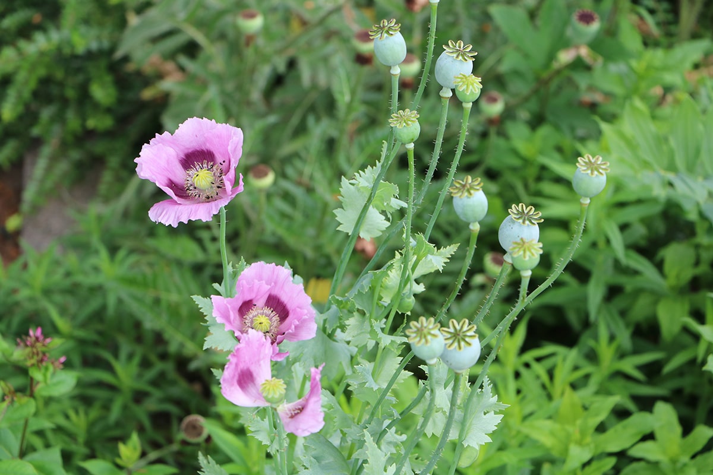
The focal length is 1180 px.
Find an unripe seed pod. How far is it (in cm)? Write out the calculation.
Pixel: (519, 225)
Opposite edges: (499, 243), (538, 211)
Span in the image = √((538 − 499)² + (243 − 211)²) = 50 px
Physical span ≈ 3.7 cm
Depth = focal length × physical span ÷ span in the image = 1180 × 3.7 ÷ 50 = 87.3 cm
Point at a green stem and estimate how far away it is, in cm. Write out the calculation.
Pixel: (452, 168)
Opposite edges: (428, 239), (472, 103)
Span in the image = √((472 − 428)² + (239 − 103)²) = 143 px
Physical span ≈ 10.8 cm
Depth = focal length × physical span ÷ span in the image = 1180 × 10.8 ÷ 143 = 89.1 cm
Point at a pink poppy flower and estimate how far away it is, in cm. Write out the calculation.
Pixel: (192, 170)
Opposite edges: (154, 220), (227, 124)
Span in the image = √((227 − 154)² + (220 − 124)²) = 121 px
Physical span ≈ 9.5 cm
Depth = focal length × physical span ÷ span in the image = 1180 × 9.5 ÷ 121 = 92.6 cm
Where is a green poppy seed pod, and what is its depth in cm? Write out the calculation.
Pixel: (460, 345)
Opposite edges: (460, 371), (461, 320)
Span in the image = √((461 − 460)² + (371 − 320)²) = 51 px
Physical span ≈ 3.6 cm
Depth = focal length × physical span ÷ span in the image = 1180 × 3.6 ÷ 51 = 83.3 cm
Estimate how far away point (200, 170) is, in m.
0.937
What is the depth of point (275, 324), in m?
0.943
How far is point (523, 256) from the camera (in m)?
0.850
